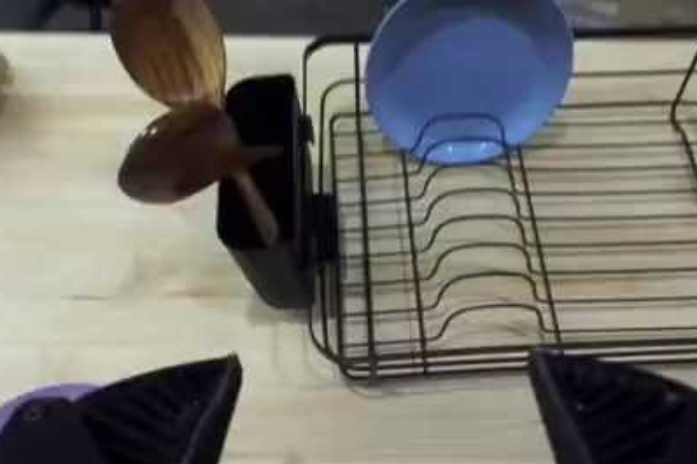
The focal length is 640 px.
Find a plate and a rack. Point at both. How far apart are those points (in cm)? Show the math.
Plate: at (470, 58), depth ≈ 54.3 cm
Rack: at (580, 246), depth ≈ 55.9 cm
Offset across the image ≈ 18.6 cm
Depth offset = 55.9 - 54.3 = 1.6 cm
Distance = sqrt(offset across the image^2 + depth offset^2) = sqrt(18.6^2 + 1.6^2) = 18.7 cm
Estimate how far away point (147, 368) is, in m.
0.51
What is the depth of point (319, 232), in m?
0.52
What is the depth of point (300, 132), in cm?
47.0
